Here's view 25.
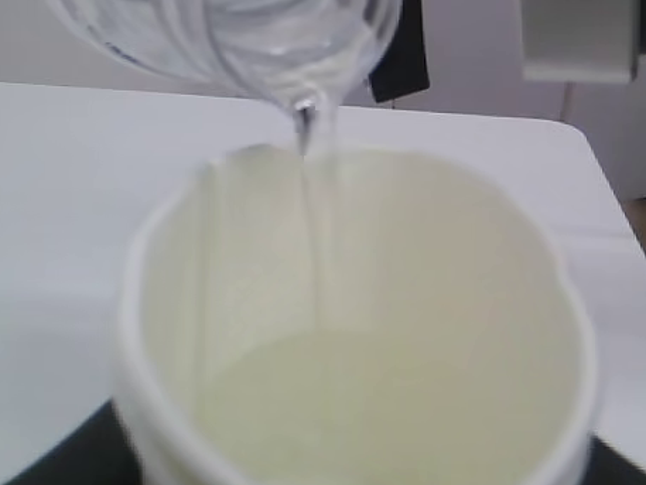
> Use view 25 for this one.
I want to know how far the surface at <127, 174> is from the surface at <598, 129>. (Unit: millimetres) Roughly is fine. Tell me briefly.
approx 1437 mm
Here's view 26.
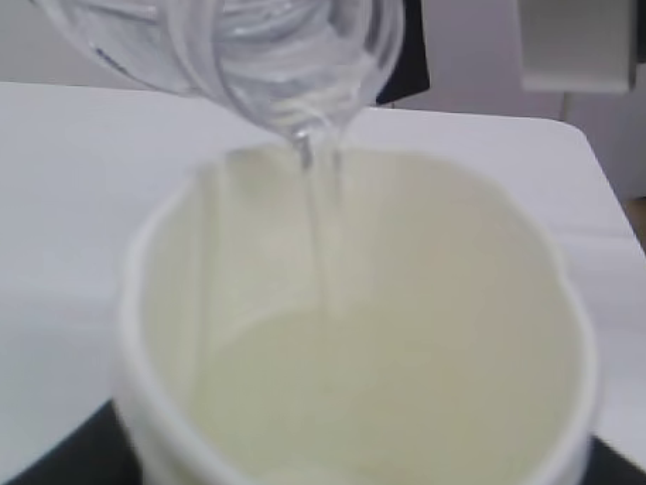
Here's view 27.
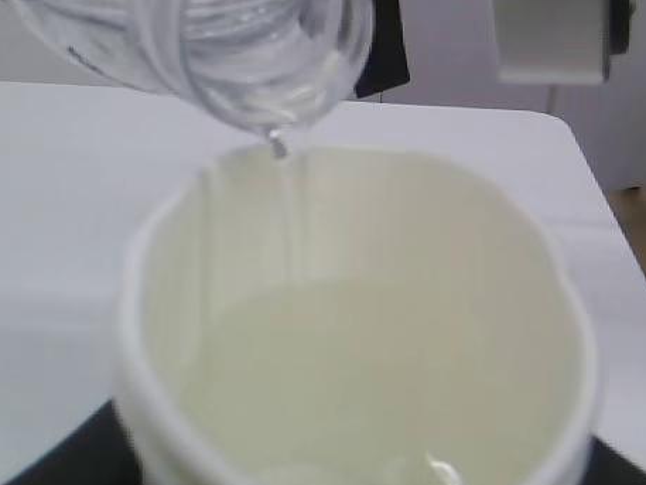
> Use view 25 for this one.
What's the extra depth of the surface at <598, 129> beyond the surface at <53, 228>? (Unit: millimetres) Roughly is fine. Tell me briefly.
Around 1253 mm, I think.
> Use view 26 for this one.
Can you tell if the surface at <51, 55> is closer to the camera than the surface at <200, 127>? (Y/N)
N
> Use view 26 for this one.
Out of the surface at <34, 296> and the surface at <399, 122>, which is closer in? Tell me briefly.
The surface at <34, 296> is in front.
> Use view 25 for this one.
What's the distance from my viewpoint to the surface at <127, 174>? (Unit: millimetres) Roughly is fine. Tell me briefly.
Depth: 444 mm.
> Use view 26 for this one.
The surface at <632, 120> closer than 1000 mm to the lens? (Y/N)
N
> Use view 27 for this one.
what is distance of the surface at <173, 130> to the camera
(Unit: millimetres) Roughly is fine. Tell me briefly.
Around 502 mm.
